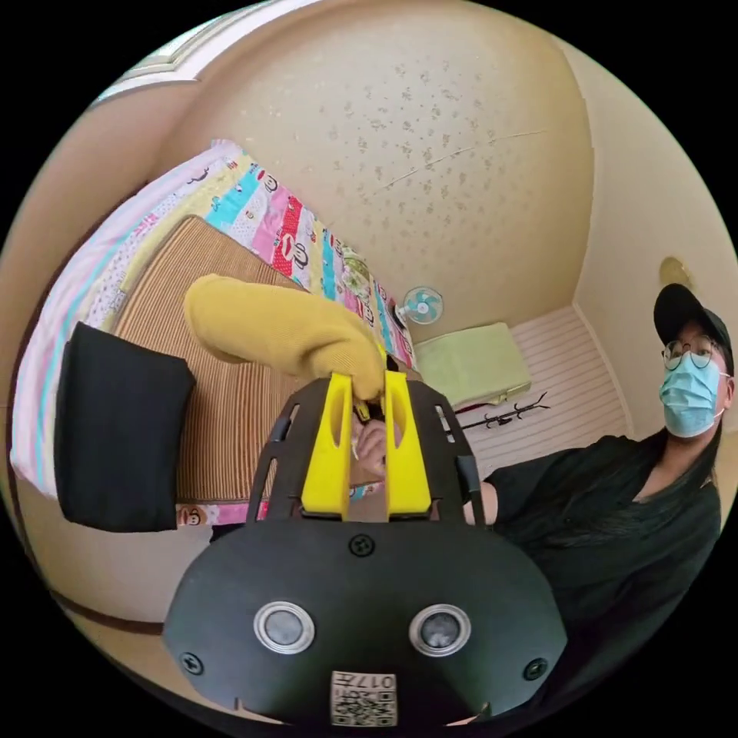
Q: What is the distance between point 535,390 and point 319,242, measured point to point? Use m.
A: Around 3.00 m
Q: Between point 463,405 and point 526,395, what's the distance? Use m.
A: Around 0.92 m
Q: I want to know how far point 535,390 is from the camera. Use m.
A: Around 2.43 m
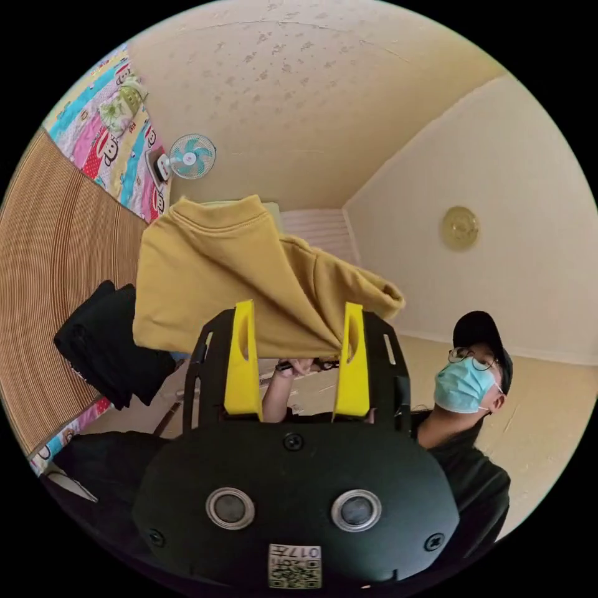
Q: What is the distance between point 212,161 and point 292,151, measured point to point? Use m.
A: Around 0.93 m
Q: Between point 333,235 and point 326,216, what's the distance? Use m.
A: Around 0.38 m
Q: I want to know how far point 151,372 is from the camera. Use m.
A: Around 0.44 m
